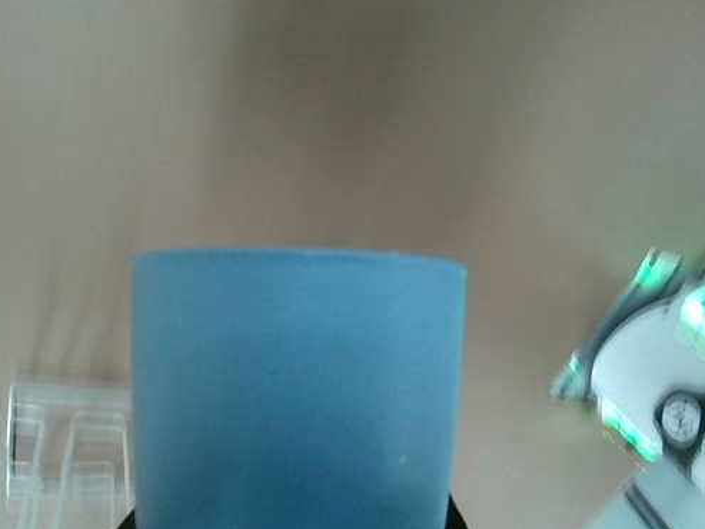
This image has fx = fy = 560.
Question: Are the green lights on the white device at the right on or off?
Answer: They are on

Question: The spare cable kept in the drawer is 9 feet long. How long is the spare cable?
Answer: 9 feet

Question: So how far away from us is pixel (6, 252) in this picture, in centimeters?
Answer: 38.0 cm

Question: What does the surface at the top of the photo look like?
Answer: It is a plain, blurry greyish-brown with soft darker shadows.

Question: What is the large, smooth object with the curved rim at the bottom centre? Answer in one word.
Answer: Cup

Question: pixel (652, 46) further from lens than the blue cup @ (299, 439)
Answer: Yes

